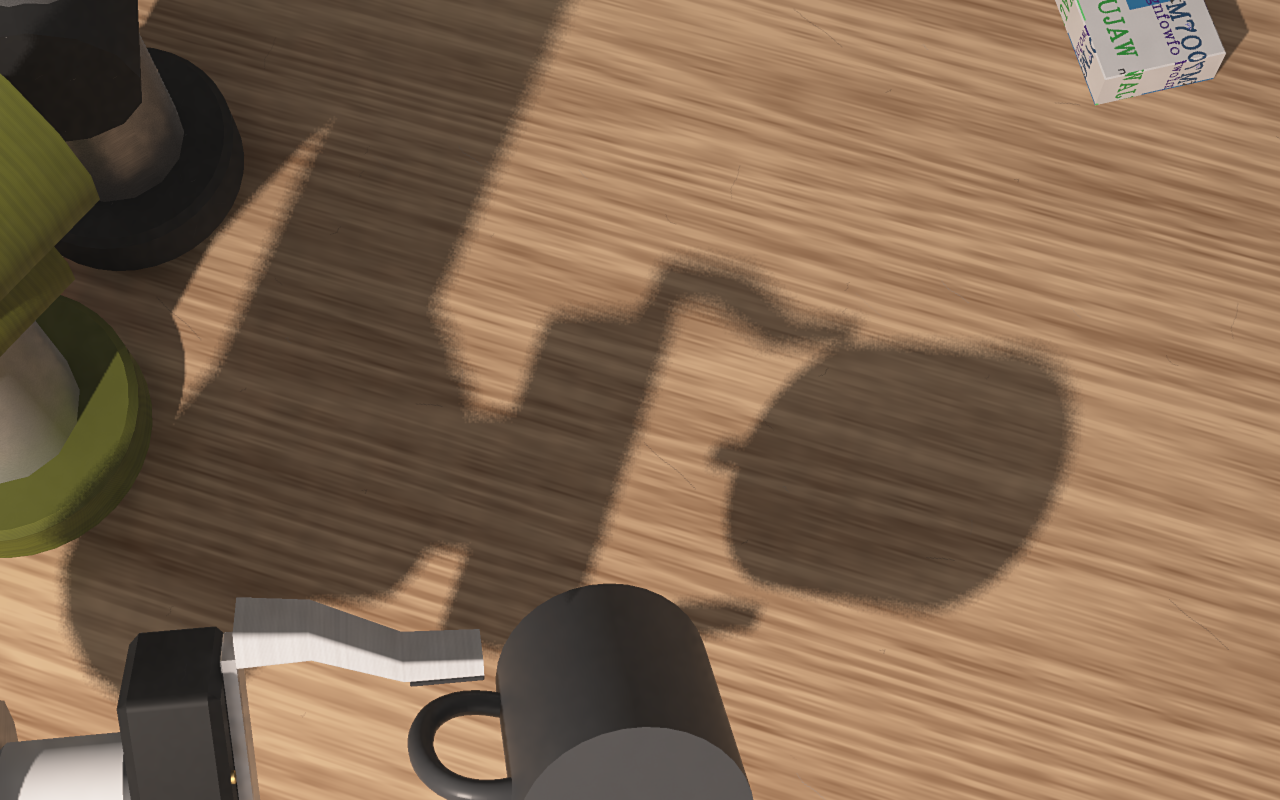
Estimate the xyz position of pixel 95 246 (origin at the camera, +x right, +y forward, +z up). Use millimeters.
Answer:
(-284, 984, 80)

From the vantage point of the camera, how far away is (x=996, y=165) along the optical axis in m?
1.026

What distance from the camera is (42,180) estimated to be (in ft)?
2.036

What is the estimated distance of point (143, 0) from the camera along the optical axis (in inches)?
42.38

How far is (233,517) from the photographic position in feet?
3.153

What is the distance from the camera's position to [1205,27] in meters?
1.023

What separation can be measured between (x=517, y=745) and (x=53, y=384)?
34.8 centimetres

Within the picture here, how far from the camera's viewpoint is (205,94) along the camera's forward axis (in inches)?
39.86

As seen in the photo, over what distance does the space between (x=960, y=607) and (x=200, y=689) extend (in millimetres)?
415

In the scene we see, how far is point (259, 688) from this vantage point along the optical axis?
0.928 m

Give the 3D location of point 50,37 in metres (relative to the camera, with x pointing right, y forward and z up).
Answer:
(-0.257, 0.821, 0.158)

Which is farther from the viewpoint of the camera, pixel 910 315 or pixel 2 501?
pixel 910 315

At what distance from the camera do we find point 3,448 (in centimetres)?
89.8

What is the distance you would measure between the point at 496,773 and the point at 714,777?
0.259m

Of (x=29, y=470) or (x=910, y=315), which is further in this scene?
(x=910, y=315)

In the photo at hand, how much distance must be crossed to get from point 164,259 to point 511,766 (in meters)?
0.429

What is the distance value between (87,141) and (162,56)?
107 millimetres

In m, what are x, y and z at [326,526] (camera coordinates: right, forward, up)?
(-0.159, 0.958, -0.064)

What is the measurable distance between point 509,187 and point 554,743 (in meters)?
0.432

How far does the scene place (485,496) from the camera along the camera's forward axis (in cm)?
96.2
